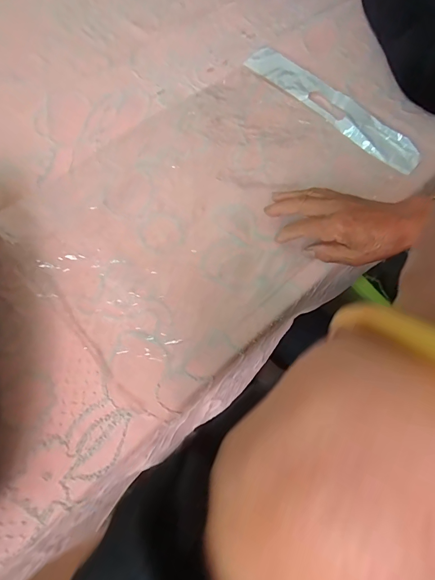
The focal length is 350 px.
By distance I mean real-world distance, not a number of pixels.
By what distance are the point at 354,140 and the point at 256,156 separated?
139 mm

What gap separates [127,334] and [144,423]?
0.297ft

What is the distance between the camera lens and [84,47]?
56.8 centimetres

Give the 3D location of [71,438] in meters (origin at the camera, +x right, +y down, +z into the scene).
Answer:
(-0.133, 0.136, 0.330)

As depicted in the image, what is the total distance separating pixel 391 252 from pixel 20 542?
16.70 inches

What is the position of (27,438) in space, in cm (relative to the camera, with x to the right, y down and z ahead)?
(-17.2, 13.4, 32.9)

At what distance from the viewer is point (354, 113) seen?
0.48 m

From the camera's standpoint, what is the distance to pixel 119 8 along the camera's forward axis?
0.61 m

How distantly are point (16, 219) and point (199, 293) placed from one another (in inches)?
9.25

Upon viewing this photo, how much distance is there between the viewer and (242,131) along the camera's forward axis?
487 mm

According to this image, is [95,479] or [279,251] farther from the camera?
[279,251]

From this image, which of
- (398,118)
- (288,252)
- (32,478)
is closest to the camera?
(32,478)

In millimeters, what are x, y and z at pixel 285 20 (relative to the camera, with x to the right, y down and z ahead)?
(120, -467, 592)

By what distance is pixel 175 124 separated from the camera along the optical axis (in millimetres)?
496

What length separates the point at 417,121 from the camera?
0.49 metres

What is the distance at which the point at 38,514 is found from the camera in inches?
11.96

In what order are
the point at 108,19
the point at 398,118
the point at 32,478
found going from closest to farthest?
the point at 32,478 → the point at 398,118 → the point at 108,19

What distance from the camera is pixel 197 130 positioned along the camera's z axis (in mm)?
489

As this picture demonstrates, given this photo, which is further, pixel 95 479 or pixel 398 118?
pixel 398 118

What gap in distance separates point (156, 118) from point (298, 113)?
0.669ft

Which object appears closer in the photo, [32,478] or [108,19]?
[32,478]

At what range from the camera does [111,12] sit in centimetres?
61.0

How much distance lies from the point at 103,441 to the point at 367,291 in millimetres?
567
